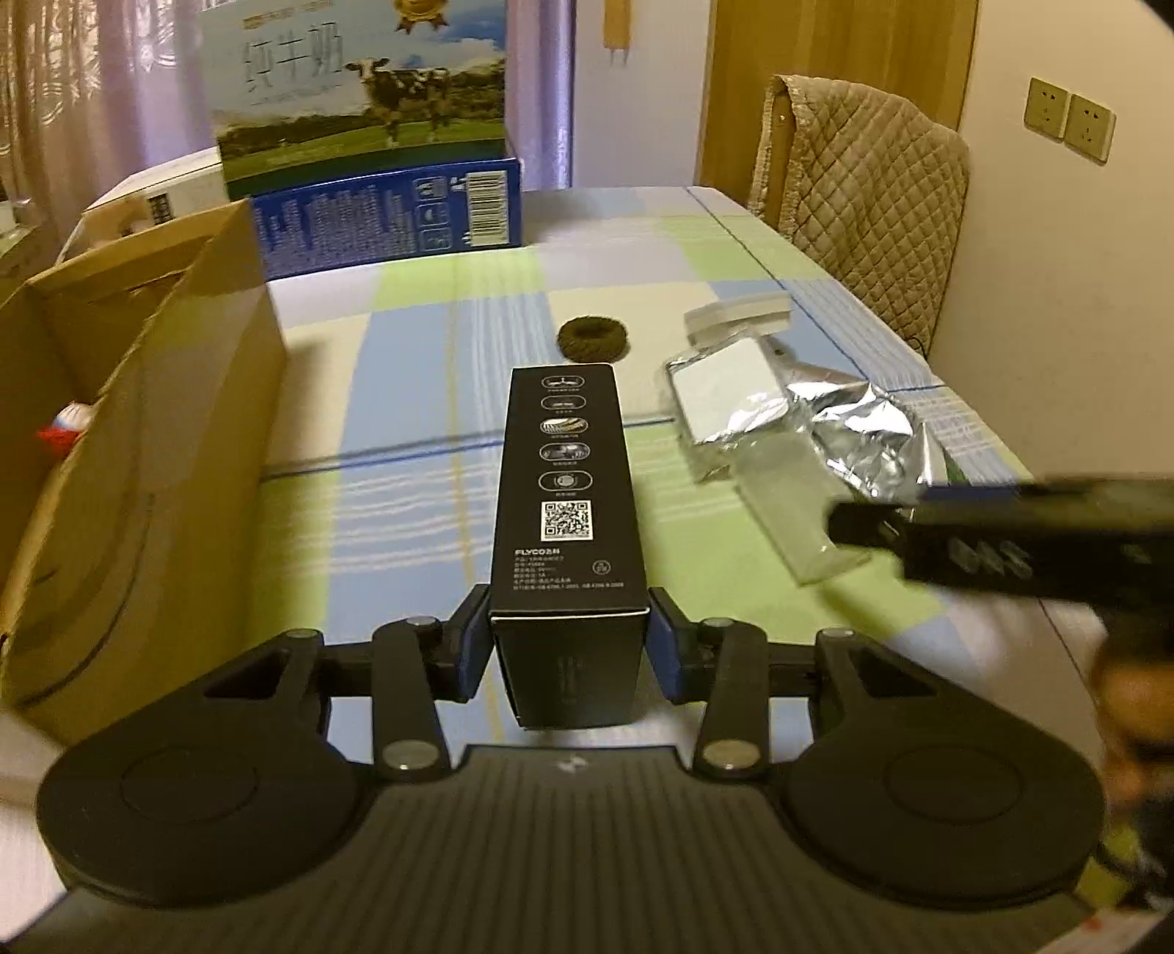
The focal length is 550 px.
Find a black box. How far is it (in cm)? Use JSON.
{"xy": [569, 591], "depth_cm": 13.6}
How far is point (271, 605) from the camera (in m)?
0.228
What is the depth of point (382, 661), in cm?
8.5
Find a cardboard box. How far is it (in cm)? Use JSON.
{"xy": [462, 207], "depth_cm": 46.4}
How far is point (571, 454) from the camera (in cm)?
17.5
